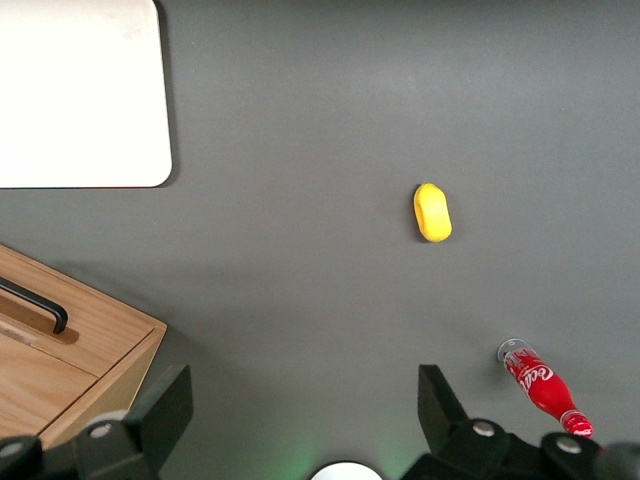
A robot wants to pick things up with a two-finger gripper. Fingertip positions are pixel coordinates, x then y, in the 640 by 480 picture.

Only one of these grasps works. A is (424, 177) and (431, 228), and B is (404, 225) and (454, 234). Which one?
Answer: B

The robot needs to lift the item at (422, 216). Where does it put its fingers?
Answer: [[408, 216], [449, 207]]

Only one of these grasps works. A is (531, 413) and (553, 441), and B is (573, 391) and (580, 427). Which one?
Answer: B

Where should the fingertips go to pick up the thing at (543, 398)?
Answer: [[541, 422], [592, 400]]

